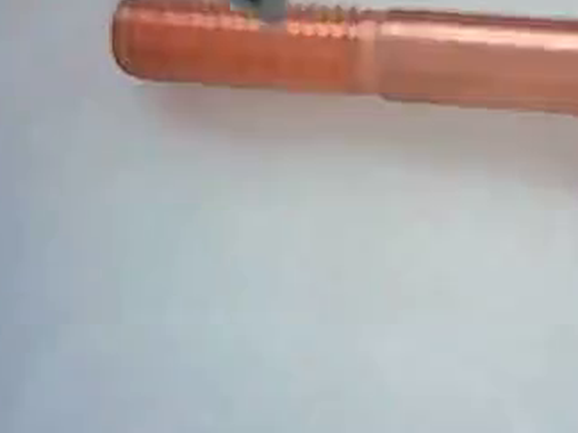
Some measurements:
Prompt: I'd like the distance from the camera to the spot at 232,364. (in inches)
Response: Around 9.0 in

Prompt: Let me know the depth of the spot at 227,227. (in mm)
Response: Around 209 mm

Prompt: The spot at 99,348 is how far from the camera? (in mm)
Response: Around 230 mm

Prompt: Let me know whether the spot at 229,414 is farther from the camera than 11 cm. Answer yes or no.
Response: Yes

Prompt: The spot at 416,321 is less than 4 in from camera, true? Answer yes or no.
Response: No

